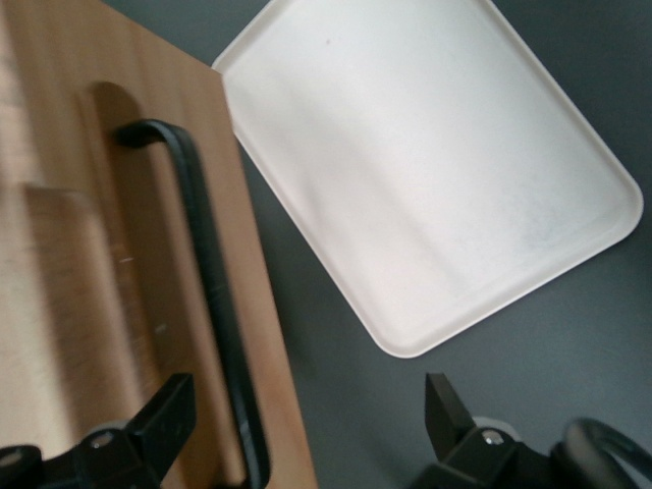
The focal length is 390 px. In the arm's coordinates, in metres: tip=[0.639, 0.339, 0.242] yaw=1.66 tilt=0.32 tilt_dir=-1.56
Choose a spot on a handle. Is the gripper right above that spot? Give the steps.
Handle: at (210, 296)
Spot straight below the gripper: (403, 270)
Offset right in the image: about -0.050 m
Offset up in the image: about 0.028 m, ignoring height (the point only appears below the landing spot because of the viewpoint)
Image right, in the arm's axes = (cos(yaw), sin(yaw)) = (cos(1.66), sin(1.66)) = (-0.089, 0.996)
Image up, in the arm's axes = (-sin(yaw), cos(yaw)) = (-0.996, -0.089)
Move = offset right * image right + offset up * image up = -0.050 * (-0.089, 0.996) + 0.028 * (-0.996, -0.089) = (-0.023, -0.052) m
New position = tip + move = (0.639, 0.339) + (-0.023, -0.052) = (0.616, 0.287) m
Distance to move = sqrt((-0.023)^2 + (-0.052)^2) = 0.057 m
Lined up (within 0.02 m)? 0.057 >= 0.02, so no
